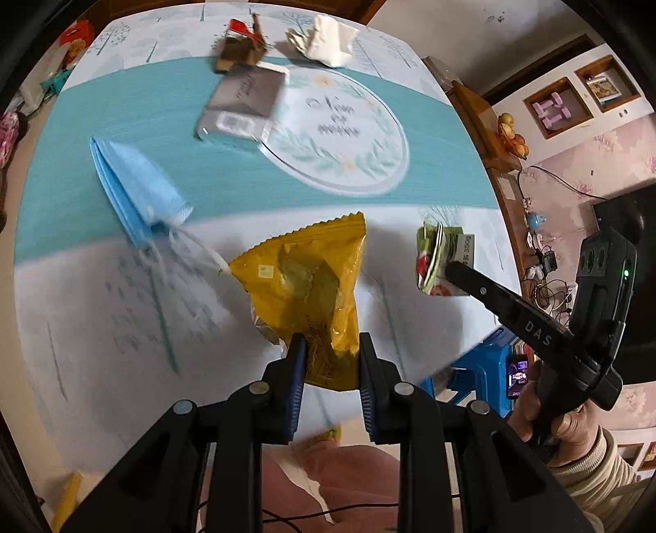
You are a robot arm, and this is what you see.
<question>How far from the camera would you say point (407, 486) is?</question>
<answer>~4.0 cm</answer>
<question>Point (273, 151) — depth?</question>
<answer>~19.2 cm</answer>
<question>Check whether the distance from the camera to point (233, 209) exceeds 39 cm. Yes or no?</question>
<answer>no</answer>
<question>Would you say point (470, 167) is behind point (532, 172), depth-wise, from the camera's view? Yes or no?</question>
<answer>no</answer>
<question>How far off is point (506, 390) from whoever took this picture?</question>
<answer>~60.2 cm</answer>
